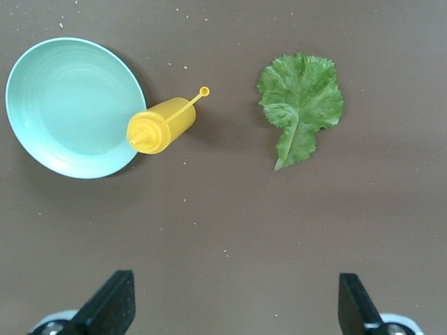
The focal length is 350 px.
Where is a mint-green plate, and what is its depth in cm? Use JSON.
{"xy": [66, 108], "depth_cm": 50.5}
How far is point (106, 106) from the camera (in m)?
0.503
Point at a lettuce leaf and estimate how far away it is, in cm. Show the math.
Pixel: (300, 104)
Endpoints: (289, 55), (313, 151)
Apparent size = √((313 - 289)² + (151 - 55)²) = 99 px
True size ≈ 14.2 cm
Depth = focal length · true size / apparent size = 350 · 14.2 / 99 = 50.2 cm
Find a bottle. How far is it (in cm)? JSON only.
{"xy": [163, 124], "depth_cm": 36.9}
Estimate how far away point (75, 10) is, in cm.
47.3
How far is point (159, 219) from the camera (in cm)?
55.6
